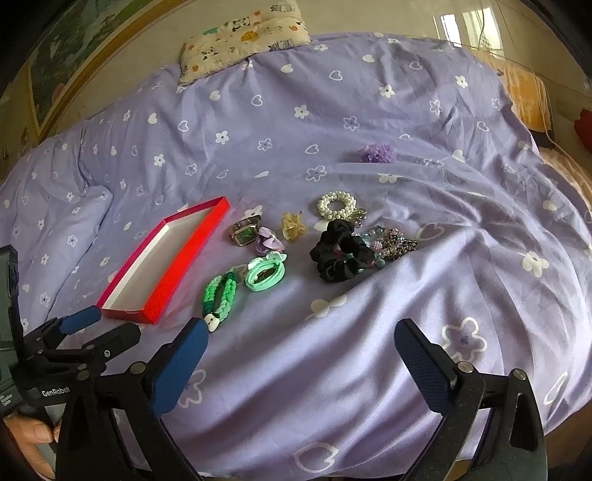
Distance of the black scrunchie seen at x=333, y=269 from the lens? Measure in cm. Roughly is fine. Format: JSON -> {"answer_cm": 22}
Which one is closer to the lens, the purple pompom seen at x=377, y=152 or the red box seen at x=140, y=291, in this image? Format: JSON -> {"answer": "red box"}
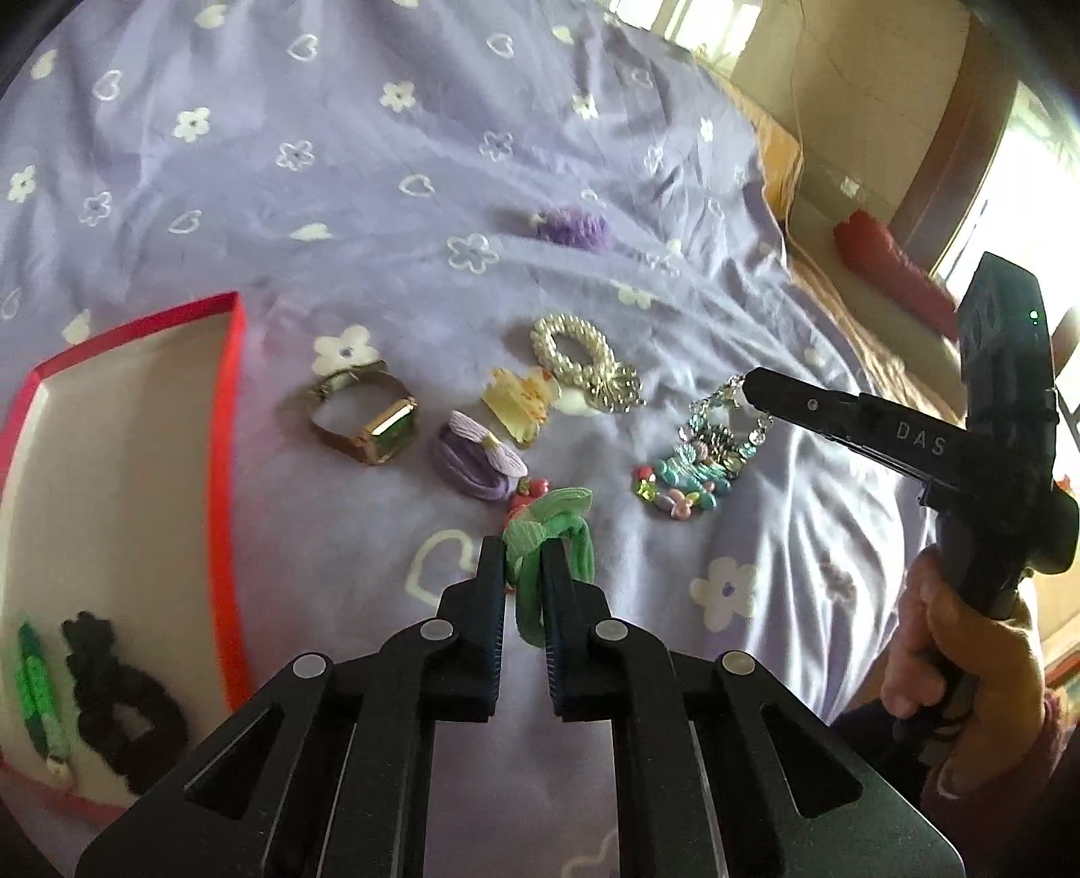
Distance of the purple scrunchie seen at x=459, y=461 from the lens? Measure in cm. Roughly is fine. Format: JSON -> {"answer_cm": 20}
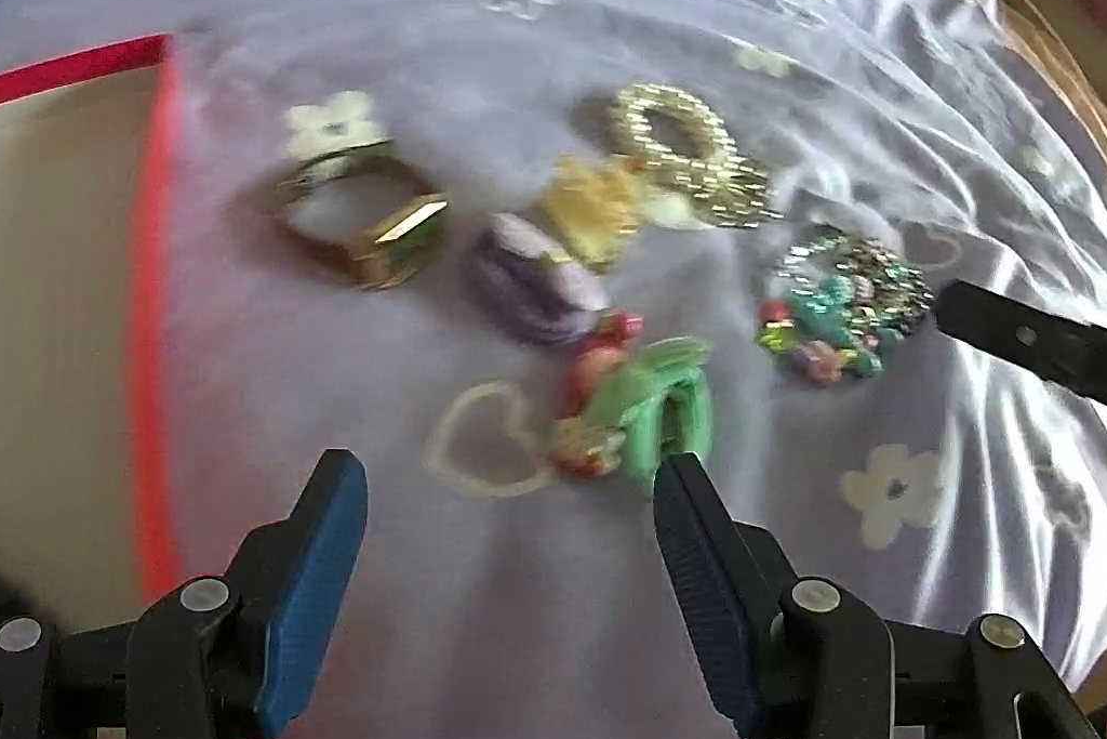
Distance of the purple scrunchie seen at x=519, y=272 from the lens? Measure in cm. Roughly is fine. Format: JSON -> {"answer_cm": 23}
